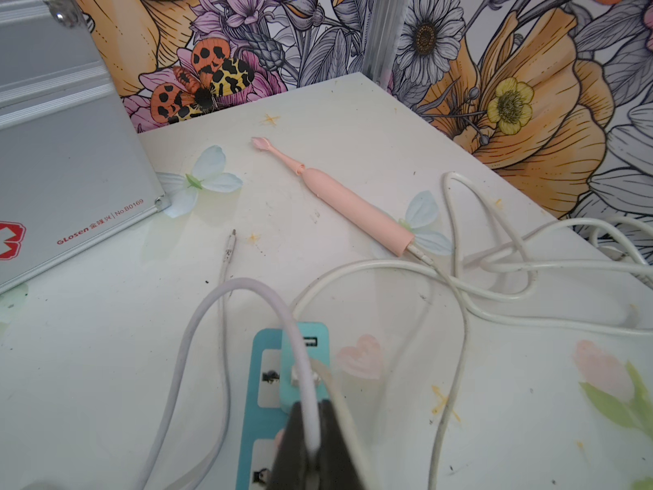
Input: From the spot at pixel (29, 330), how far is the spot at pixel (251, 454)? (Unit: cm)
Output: approximately 20.4cm
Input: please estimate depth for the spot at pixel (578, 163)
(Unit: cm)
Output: approximately 35.7cm
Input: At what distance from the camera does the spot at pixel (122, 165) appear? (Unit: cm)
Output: approximately 22.6cm
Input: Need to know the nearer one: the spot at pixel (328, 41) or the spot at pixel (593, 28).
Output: the spot at pixel (593, 28)
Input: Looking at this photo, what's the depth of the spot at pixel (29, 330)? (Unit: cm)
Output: approximately 20.0cm
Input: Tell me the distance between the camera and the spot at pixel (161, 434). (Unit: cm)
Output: approximately 17.5cm
